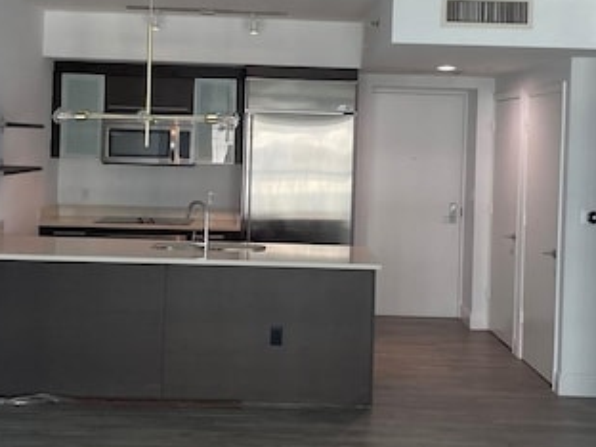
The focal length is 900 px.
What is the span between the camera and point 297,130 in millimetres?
6823

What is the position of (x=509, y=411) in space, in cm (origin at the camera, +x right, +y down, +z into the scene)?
(121, 107, 526)

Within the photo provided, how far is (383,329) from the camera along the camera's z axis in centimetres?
731

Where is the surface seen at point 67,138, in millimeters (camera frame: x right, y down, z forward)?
(-1776, -660, 6926)

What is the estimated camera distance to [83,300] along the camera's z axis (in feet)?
17.2

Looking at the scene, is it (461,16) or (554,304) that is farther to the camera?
(554,304)

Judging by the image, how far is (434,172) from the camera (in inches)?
305

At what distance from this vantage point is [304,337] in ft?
17.3

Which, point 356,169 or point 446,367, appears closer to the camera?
point 446,367

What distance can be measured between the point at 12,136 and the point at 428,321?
373 centimetres

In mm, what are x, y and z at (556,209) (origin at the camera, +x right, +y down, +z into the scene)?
(1646, -94, 5703)

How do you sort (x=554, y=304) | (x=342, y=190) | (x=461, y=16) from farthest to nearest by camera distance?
1. (x=342, y=190)
2. (x=554, y=304)
3. (x=461, y=16)

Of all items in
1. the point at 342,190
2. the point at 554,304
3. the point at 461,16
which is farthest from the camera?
the point at 342,190

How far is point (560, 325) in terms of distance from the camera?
5618 mm

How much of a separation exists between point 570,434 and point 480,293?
8.80 feet

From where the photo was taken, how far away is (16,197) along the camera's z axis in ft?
20.3

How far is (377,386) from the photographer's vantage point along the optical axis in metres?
5.71

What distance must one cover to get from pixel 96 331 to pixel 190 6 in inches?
87.8

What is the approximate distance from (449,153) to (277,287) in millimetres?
3022

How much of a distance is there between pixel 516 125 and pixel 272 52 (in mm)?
1912

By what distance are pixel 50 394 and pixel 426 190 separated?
3748 millimetres

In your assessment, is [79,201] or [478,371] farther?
[79,201]

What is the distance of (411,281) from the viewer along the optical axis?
25.7ft
